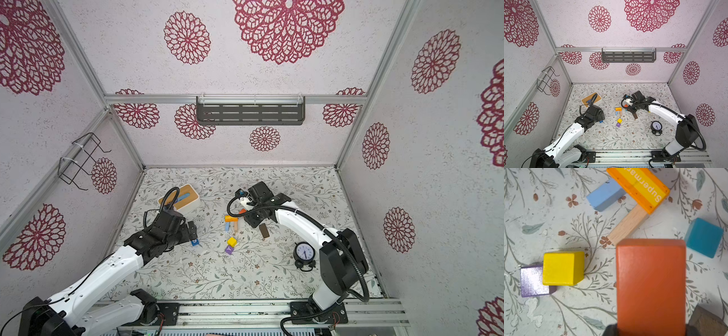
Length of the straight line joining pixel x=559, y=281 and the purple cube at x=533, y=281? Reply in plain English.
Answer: Straight line: 38 millimetres.
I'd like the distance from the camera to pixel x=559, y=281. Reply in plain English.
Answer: Close to 212 millimetres.
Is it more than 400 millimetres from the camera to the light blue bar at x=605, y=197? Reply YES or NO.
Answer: NO
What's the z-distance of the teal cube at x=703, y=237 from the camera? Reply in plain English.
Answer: The teal cube at x=703, y=237 sits about 184 millimetres away.
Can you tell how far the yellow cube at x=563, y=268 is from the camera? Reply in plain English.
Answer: Maybe 210 millimetres.
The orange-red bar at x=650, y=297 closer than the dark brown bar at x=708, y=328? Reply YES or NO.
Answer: YES
